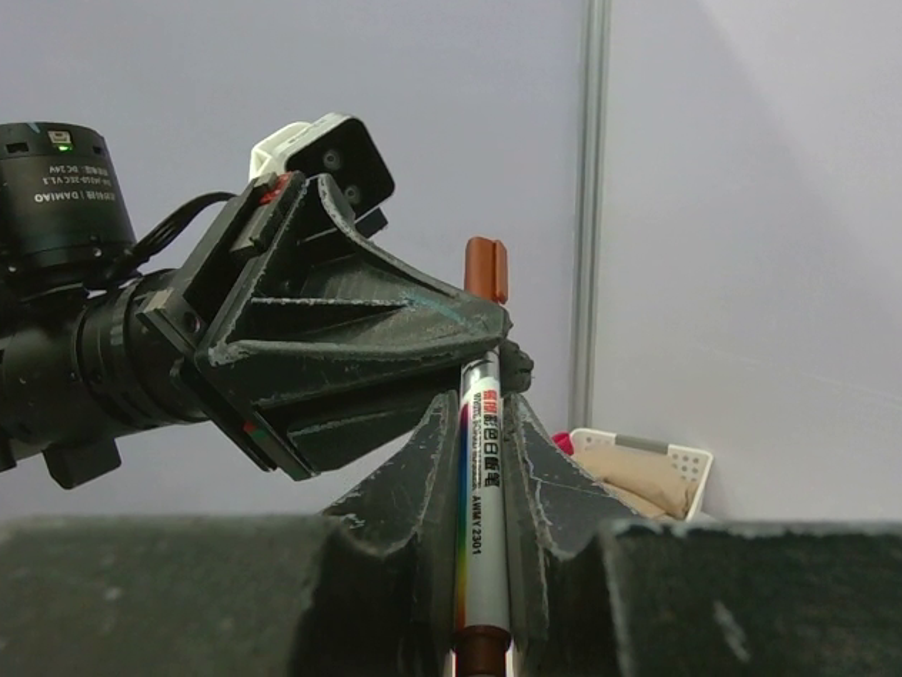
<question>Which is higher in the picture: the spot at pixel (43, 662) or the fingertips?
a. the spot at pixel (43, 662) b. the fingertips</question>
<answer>b. the fingertips</answer>
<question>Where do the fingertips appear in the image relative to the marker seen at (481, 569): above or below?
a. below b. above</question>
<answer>b. above</answer>
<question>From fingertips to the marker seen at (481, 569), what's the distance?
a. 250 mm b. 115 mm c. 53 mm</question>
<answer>c. 53 mm</answer>
